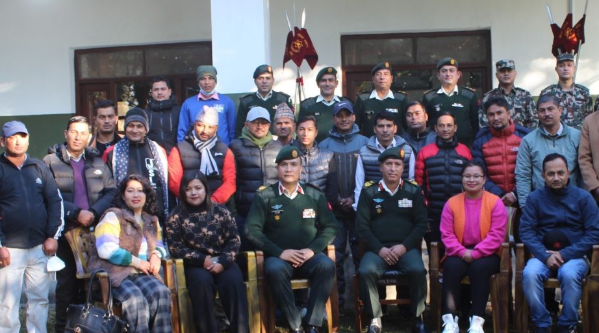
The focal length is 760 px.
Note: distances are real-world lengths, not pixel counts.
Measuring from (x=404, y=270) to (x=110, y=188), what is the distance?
6.98ft

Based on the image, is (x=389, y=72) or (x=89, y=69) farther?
(x=89, y=69)

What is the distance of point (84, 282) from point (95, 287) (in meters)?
0.41

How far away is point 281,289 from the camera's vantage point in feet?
16.7

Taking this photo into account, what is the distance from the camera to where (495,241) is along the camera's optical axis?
16.9ft

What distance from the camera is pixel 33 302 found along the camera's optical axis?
4.86m

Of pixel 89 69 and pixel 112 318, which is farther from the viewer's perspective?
pixel 89 69

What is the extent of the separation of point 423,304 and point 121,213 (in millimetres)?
2121

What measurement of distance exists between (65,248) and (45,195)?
0.49 metres

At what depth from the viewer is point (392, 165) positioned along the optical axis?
5375 millimetres

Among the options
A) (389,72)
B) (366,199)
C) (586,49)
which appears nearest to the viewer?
(366,199)

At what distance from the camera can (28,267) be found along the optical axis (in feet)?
15.9

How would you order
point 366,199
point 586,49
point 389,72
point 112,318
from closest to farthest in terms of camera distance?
point 112,318
point 366,199
point 389,72
point 586,49

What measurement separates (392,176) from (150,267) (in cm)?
179

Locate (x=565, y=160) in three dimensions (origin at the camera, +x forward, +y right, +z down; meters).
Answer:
(5.17, 1.85, -0.04)

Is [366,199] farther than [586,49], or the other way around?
[586,49]

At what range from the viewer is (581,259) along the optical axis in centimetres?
491

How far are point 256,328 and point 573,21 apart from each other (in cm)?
619

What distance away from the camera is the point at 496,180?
572 cm

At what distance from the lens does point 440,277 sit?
17.3 feet

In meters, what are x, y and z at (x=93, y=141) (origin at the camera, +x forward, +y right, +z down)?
(6.03, -1.60, -0.19)

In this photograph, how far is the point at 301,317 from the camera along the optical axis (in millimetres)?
5134

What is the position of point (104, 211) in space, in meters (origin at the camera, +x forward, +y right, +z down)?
(5.14, -1.29, 0.30)
